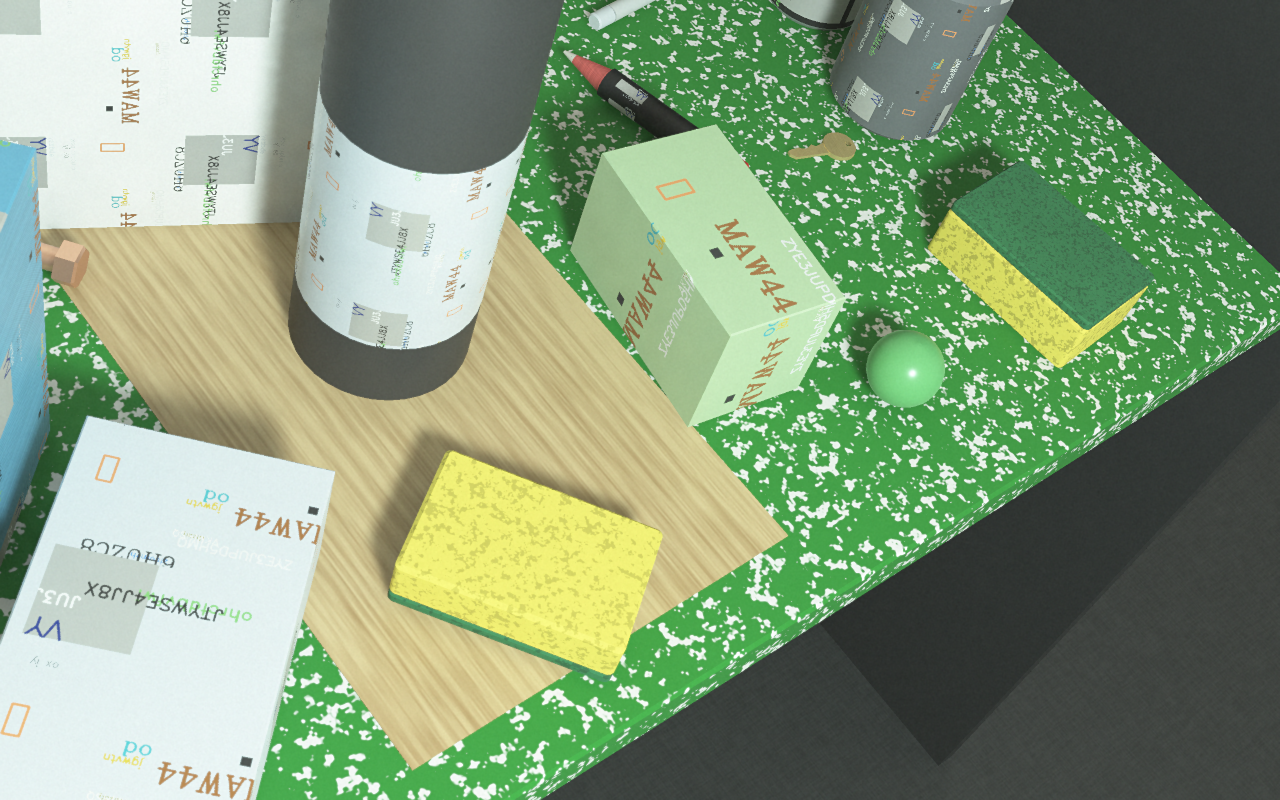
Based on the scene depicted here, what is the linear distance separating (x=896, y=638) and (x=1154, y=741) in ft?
1.101

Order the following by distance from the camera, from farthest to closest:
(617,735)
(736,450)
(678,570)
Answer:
(736,450), (678,570), (617,735)

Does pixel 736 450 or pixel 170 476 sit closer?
pixel 170 476

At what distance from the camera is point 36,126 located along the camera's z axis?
2.424ft

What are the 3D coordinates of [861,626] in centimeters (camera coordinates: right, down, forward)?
(22.5, 23.0, 169.4)

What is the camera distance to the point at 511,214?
0.875 m

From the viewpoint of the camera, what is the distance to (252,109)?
76.4 centimetres

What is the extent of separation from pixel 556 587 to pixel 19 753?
0.749 ft

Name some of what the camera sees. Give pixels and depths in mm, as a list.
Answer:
- sponge (1039, 262): 895 mm
- box (703, 273): 781 mm

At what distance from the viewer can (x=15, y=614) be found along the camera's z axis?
1.996ft

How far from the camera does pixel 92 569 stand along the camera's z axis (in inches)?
24.66

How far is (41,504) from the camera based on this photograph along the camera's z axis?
2.326 feet

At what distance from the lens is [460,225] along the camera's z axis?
0.696m

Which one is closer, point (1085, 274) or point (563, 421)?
point (563, 421)

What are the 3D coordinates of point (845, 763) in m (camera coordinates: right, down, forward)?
(0.205, 0.362, 1.659)

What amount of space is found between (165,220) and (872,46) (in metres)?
0.403

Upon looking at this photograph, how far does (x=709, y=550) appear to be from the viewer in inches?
30.71

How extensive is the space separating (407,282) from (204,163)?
139 mm
